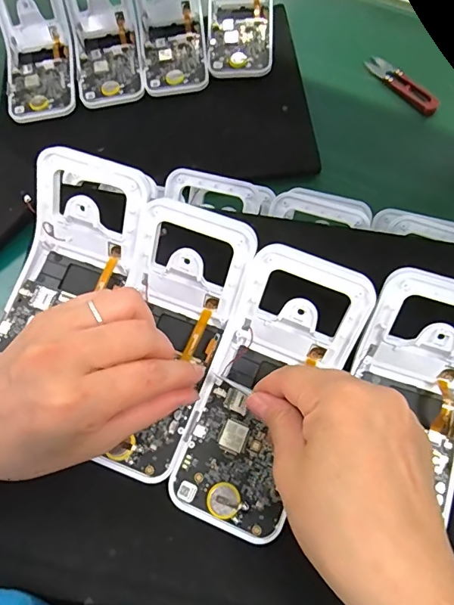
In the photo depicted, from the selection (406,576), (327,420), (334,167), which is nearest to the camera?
(406,576)

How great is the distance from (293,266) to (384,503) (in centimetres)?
14.0

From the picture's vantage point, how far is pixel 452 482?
264mm

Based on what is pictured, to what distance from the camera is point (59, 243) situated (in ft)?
1.035

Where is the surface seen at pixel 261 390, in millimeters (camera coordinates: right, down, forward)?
(20, 52, 253)

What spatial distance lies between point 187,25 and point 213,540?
54.1cm

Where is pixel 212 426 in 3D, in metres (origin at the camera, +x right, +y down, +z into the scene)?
(-0.009, 0.079, 0.275)

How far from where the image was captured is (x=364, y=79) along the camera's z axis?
0.502 meters

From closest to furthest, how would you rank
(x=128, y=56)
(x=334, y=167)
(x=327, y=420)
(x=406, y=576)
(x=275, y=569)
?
(x=406, y=576) < (x=327, y=420) < (x=275, y=569) < (x=334, y=167) < (x=128, y=56)

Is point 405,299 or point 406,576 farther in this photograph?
point 405,299

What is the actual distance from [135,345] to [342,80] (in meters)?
0.432

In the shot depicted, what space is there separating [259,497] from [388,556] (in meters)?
0.111

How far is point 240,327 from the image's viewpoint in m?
0.292

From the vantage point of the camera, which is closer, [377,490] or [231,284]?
[377,490]

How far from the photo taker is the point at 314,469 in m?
0.184

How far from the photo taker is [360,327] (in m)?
0.268

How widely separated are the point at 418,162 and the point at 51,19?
458mm

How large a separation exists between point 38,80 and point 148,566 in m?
0.504

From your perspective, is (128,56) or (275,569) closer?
(275,569)

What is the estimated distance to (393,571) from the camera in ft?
0.521

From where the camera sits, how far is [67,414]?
0.195 metres

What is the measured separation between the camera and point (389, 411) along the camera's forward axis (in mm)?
192

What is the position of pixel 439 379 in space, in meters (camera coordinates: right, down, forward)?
(0.138, 0.050, 0.281)
